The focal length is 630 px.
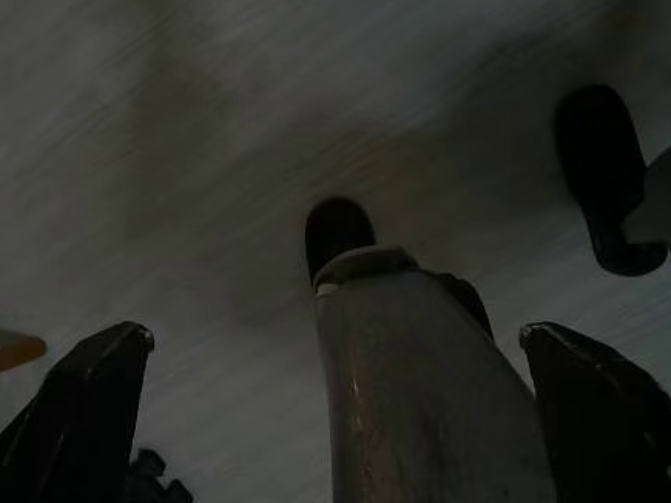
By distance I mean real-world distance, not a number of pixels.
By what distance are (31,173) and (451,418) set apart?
55.5 centimetres

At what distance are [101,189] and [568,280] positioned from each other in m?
0.457

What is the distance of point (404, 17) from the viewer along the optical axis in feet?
1.875

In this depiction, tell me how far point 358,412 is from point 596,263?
1.692ft

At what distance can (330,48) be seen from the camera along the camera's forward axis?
574mm

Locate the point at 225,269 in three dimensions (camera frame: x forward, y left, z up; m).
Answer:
(0.606, 0.107, -0.017)

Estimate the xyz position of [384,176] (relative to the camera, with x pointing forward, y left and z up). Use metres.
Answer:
(0.597, -0.045, 0.070)

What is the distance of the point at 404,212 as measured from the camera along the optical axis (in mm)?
603

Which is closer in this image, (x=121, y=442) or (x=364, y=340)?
(x=121, y=442)

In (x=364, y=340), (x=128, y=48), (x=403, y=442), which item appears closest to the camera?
(x=403, y=442)

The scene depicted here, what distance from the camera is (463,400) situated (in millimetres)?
154

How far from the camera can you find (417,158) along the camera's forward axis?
0.595m

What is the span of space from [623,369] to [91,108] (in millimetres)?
579

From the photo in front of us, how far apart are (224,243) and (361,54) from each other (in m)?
0.215

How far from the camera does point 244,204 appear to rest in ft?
1.960

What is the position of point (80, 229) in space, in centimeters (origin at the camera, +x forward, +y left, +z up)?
(59.7, 24.8, 2.2)

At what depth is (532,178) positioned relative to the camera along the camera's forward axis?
1.975ft

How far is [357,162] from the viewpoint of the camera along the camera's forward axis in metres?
0.594

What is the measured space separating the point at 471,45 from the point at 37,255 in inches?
17.94

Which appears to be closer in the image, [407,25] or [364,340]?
[364,340]

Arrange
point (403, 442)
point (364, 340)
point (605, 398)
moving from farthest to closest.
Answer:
point (364, 340) > point (403, 442) > point (605, 398)

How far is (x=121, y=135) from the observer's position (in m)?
0.583

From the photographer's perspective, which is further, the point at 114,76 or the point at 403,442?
the point at 114,76
